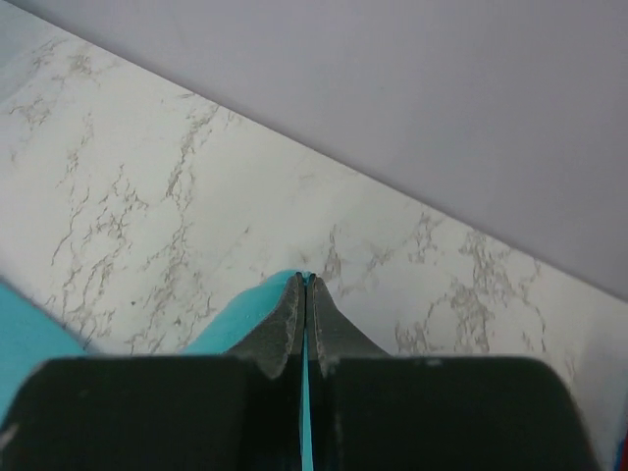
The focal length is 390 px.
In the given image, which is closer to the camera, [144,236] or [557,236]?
[557,236]

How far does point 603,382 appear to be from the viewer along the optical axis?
9.26 inches

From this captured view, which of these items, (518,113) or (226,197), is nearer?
(518,113)

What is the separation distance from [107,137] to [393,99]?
25.7 centimetres

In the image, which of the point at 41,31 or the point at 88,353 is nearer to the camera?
the point at 88,353

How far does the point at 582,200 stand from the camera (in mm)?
215

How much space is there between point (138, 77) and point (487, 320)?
14.94 inches

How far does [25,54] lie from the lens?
0.398 metres

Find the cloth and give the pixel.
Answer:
(240, 314)

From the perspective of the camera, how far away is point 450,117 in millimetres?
222

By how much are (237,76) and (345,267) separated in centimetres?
17.8

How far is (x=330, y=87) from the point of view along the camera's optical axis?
261mm

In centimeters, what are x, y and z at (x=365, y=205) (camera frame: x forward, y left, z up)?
(29.9, -4.1, 2.4)

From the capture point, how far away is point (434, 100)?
0.724 ft

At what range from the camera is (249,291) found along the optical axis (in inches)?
10.42

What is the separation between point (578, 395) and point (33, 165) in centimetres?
44.7

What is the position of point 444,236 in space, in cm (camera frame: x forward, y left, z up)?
(28.5, -9.9, 0.0)

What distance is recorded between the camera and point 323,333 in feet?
0.307
